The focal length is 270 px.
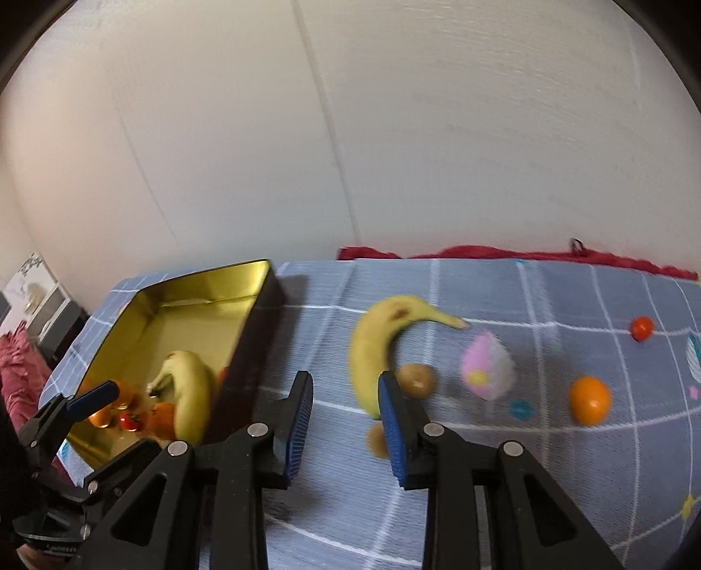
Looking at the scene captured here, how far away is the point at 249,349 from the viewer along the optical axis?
224 mm

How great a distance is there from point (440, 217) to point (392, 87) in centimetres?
16.8

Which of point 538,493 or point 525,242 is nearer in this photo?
point 538,493

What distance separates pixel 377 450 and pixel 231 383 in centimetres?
12.0

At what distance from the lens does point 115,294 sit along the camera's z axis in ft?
1.692

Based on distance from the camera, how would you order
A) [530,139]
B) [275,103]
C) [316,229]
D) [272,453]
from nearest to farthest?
[272,453] < [530,139] < [275,103] < [316,229]

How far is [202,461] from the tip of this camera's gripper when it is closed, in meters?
0.080

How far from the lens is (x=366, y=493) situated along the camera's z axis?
0.491ft

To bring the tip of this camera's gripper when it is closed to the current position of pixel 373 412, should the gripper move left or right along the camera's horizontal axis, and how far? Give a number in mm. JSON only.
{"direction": "right", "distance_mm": 20}

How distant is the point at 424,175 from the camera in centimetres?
27.4

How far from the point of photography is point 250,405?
0.213 metres

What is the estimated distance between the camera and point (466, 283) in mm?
267

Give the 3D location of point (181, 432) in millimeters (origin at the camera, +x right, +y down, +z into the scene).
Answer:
(-140, 109, 181)

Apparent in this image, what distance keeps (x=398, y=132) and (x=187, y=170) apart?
33.2 centimetres

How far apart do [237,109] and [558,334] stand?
1.464 ft

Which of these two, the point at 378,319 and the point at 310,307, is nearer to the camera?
the point at 378,319

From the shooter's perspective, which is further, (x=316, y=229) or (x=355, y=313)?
(x=316, y=229)

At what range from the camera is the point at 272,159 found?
1.011 ft

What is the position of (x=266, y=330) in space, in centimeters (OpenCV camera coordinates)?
(-7.8, 2.5, 26.0)

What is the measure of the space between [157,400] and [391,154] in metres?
0.392

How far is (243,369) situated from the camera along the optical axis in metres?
0.211

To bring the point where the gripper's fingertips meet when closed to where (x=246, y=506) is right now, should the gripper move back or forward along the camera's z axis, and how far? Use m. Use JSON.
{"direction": "back", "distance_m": 0.082}

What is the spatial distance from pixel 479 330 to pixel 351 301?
13.6 centimetres

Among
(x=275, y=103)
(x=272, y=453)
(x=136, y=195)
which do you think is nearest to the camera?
(x=272, y=453)

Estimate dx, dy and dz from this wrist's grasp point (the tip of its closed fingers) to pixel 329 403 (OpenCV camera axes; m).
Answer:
(-0.014, 0.042, 0.079)

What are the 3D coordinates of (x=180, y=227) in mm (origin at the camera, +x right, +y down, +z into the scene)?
(-324, -154, 443)

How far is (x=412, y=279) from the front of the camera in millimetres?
292
